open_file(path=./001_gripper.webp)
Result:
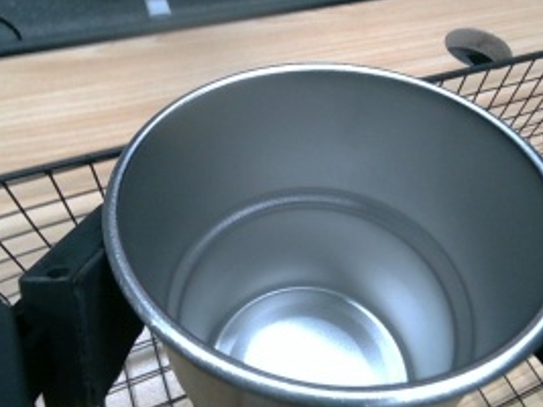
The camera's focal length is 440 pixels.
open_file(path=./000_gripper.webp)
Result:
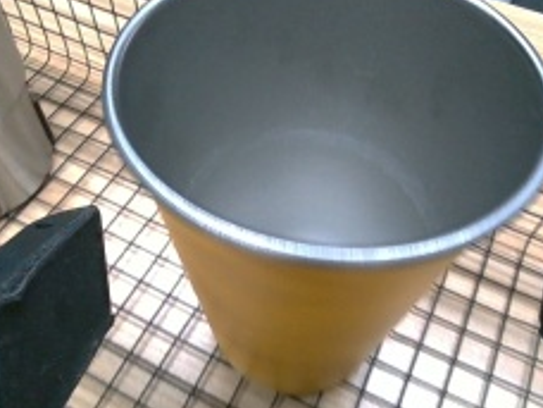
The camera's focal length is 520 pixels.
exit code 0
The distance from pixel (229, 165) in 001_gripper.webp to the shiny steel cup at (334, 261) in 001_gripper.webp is 4.5 cm.
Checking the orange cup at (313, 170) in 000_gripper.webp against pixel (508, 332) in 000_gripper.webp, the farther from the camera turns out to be pixel (508, 332) in 000_gripper.webp.
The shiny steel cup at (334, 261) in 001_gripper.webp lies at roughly 12.5 cm from the camera.
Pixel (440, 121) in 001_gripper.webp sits 8.8 cm from the camera.
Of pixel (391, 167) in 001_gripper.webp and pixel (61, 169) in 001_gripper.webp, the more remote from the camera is pixel (61, 169) in 001_gripper.webp.
